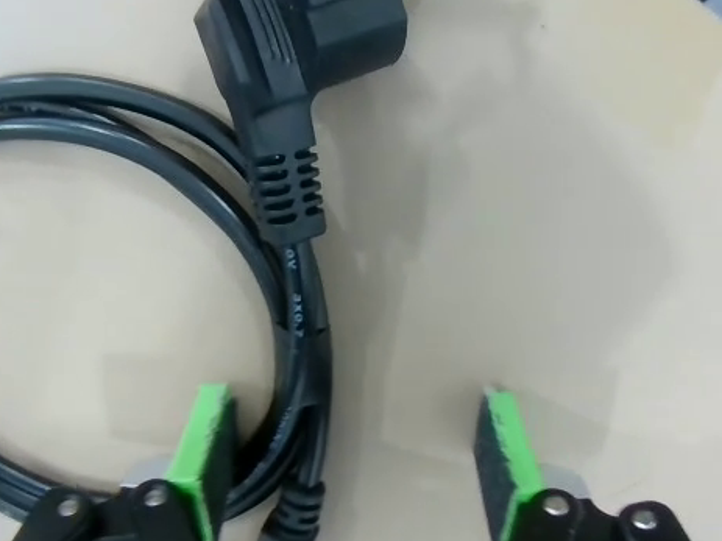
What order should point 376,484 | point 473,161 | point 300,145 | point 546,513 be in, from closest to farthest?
point 546,513 < point 300,145 < point 473,161 < point 376,484

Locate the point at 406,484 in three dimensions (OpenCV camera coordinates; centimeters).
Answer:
(1.2, 6.2, 15.5)

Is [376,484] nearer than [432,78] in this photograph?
No

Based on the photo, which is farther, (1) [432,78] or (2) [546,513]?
(1) [432,78]

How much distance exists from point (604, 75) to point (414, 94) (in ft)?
0.158

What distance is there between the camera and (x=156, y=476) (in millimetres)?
102

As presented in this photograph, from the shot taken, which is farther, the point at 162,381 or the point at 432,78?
the point at 162,381

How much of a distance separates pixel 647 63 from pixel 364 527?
15.3 centimetres

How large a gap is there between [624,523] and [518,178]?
0.083m

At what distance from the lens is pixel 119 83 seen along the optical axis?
12.5 centimetres

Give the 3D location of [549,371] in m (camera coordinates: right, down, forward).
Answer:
(0.051, 0.028, 0.145)

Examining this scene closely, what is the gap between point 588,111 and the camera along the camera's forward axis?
0.128 metres

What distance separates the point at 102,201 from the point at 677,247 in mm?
153

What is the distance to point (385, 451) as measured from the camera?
0.500 ft

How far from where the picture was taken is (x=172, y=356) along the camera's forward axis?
0.484 feet

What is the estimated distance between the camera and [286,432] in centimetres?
14.1

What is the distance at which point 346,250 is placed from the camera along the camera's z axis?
0.455ft

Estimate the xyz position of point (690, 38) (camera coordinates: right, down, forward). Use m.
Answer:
(0.085, -0.061, 0.122)

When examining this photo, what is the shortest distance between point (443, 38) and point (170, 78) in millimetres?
67

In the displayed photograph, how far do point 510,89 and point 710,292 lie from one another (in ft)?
0.266

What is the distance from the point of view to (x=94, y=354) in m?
0.148

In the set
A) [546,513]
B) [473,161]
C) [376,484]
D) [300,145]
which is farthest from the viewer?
[376,484]

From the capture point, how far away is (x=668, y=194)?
5.22 inches
